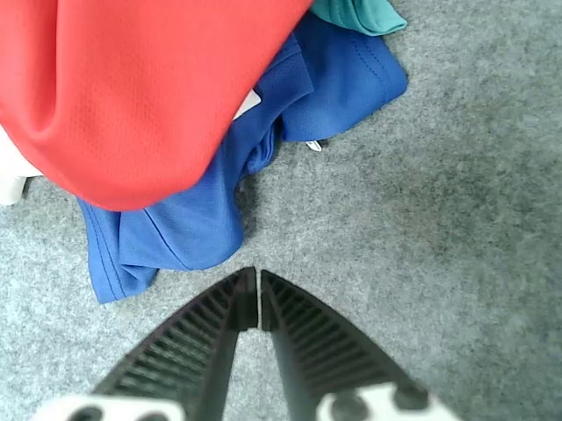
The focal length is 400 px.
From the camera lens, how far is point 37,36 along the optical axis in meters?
0.113

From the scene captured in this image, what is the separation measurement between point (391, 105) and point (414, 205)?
0.189ft

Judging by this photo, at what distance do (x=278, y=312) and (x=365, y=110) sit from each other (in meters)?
0.132

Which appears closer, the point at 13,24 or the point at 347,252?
the point at 13,24

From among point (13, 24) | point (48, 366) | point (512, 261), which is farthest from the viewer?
point (48, 366)

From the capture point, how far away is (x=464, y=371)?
212 millimetres

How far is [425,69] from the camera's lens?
0.221 m

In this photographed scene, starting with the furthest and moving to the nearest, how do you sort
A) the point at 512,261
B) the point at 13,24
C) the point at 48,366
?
1. the point at 48,366
2. the point at 512,261
3. the point at 13,24

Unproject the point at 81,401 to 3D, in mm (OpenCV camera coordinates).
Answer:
(-37, 35, 74)

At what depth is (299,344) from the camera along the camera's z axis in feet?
0.313

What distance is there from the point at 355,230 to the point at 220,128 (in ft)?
0.401

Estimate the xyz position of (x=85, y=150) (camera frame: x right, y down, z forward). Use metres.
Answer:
(-0.057, -0.018, 0.117)

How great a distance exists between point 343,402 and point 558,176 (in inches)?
7.72

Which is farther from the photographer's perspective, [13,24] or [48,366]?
[48,366]

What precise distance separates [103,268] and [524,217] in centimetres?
24.0

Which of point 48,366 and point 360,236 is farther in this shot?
point 48,366

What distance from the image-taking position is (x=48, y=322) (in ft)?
0.852

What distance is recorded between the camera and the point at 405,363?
0.716 ft

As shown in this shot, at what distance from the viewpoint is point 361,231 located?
0.224m

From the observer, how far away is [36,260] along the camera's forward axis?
26.3 centimetres

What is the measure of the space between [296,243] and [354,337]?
0.444ft

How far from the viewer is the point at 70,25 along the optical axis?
10.8 cm

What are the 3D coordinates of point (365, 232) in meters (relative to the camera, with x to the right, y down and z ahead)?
(0.048, 0.012, 0.224)
